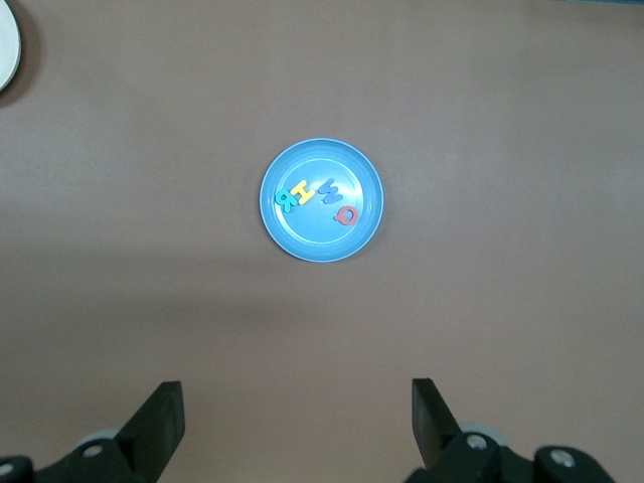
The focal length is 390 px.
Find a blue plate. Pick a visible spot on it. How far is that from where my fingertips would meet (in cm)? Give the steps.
Where the fingertips would meet: at (298, 385), depth ≈ 16.4 cm
Blue plate: at (313, 243), depth ≈ 64.3 cm
Forward = object depth - fingertip depth = 64.3 - 16.4 = 47.9 cm
Right of the fingertips ≈ -0.7 cm
Down from the fingertips ≈ -6.0 cm
Total distance = √(forward² + right² + down²) = √(47.9² + (-0.7)² + (-6.0)²) = 48.3 cm
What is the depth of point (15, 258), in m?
0.640
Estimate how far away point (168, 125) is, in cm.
62.8
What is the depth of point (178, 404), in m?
0.143
